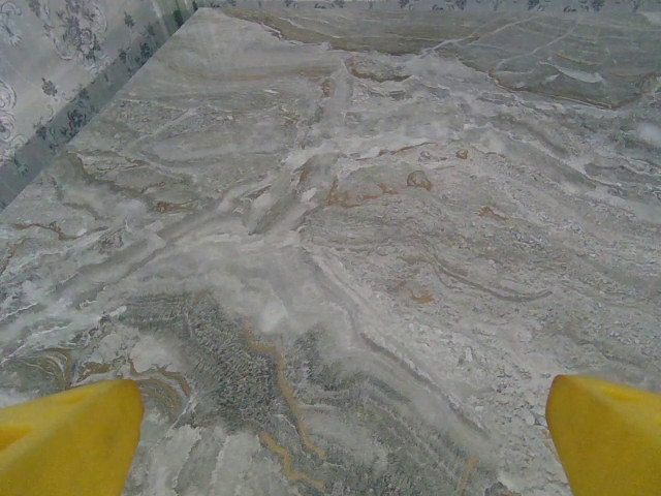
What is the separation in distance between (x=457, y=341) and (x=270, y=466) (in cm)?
8.5

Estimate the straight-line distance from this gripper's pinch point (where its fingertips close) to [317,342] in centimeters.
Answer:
7.6

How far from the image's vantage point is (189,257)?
20.2cm

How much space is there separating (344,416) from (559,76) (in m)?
0.27

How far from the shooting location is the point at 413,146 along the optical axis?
24.2 cm

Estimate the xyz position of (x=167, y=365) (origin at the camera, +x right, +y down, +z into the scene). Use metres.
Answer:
(-0.070, 0.048, 0.167)

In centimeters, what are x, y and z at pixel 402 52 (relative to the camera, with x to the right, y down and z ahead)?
(5.2, -15.3, 31.4)

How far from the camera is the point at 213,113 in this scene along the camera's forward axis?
0.922 ft

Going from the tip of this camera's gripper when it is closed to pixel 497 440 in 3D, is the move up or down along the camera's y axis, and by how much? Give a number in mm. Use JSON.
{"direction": "down", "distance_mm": 32}

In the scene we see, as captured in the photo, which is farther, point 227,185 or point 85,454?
point 227,185

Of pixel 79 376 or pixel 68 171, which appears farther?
pixel 68 171

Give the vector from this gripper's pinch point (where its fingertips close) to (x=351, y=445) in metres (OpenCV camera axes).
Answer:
(0.004, 0.035, 0.050)

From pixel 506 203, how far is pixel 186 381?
17.3 cm

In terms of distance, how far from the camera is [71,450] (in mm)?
71

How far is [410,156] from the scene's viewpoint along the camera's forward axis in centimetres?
23.6

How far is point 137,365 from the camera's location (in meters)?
0.17

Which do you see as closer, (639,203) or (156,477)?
(156,477)

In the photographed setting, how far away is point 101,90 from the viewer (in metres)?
0.35

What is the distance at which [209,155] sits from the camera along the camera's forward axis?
0.25 metres

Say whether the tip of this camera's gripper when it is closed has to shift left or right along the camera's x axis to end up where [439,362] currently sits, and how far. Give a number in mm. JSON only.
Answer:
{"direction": "right", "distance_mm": 40}

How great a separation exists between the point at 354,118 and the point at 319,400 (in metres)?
0.18

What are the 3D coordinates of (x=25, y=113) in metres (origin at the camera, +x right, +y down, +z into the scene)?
(-0.223, -0.097, 0.288)

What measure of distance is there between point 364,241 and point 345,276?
0.02 m

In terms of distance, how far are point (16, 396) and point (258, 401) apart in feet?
0.33

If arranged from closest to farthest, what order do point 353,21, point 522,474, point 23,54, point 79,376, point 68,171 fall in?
point 522,474 < point 79,376 < point 68,171 < point 23,54 < point 353,21

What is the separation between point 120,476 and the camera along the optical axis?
3.39 inches

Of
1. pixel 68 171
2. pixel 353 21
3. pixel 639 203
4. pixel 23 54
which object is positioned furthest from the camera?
pixel 353 21
